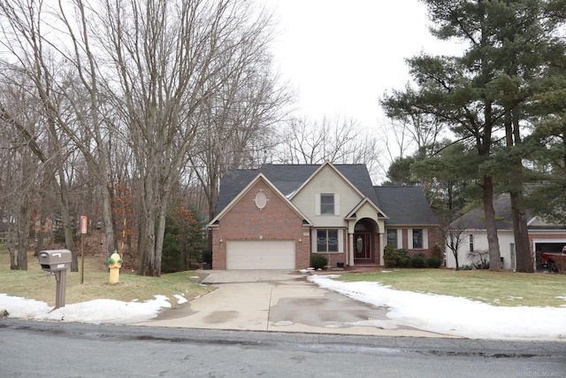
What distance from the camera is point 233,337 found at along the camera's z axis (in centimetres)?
875

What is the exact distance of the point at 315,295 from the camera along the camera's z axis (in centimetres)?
1526

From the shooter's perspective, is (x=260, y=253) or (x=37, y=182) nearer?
(x=37, y=182)

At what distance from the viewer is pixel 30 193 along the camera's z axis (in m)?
21.3

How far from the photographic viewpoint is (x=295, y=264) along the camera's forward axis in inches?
1123

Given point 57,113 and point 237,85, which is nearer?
point 57,113

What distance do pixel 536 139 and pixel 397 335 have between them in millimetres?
15299

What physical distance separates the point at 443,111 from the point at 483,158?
9.45 feet

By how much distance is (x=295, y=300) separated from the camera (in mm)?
13922

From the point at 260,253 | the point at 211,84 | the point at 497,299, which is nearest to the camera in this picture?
the point at 497,299

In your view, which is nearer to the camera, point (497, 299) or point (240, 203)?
point (497, 299)

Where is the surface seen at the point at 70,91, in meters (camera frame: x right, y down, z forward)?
(-8.54, -3.90, 19.48)

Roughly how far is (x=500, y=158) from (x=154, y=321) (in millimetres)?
16636

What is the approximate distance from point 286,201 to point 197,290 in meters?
12.7

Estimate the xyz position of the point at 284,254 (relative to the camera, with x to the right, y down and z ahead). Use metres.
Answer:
(0.08, 3.86, 28.62)

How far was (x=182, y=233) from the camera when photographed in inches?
1278

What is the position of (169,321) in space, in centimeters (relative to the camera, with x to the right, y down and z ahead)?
(-245, 285, 1045)

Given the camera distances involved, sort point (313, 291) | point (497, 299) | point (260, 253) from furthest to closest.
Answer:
1. point (260, 253)
2. point (313, 291)
3. point (497, 299)

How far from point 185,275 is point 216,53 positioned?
11618 millimetres

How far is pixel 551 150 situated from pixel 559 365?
1568 cm

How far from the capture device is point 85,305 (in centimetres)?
1123

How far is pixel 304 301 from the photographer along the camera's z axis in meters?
13.7

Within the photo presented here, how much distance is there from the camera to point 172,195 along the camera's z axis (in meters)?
35.4
